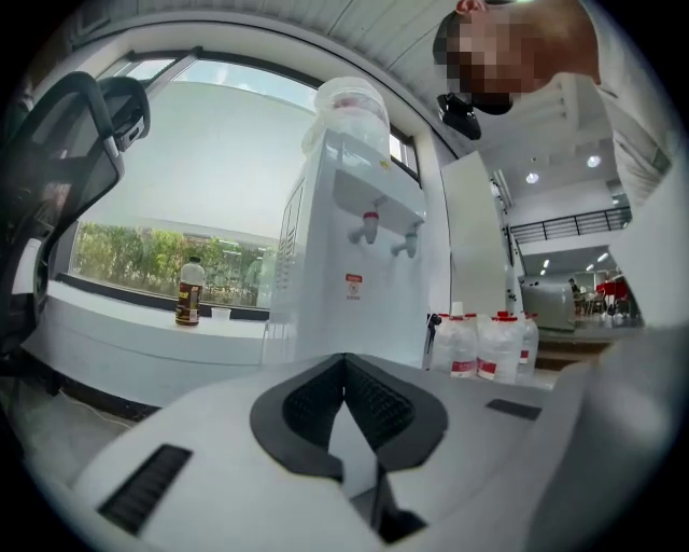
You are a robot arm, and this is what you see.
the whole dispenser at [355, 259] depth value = 28.1 centimeters
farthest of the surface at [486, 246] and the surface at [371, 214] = the surface at [486, 246]
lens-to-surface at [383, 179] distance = 28.4 centimeters
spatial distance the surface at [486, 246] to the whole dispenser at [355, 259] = 123.9 centimeters
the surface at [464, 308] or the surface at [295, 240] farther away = the surface at [464, 308]
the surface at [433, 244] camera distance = 135.5 centimeters
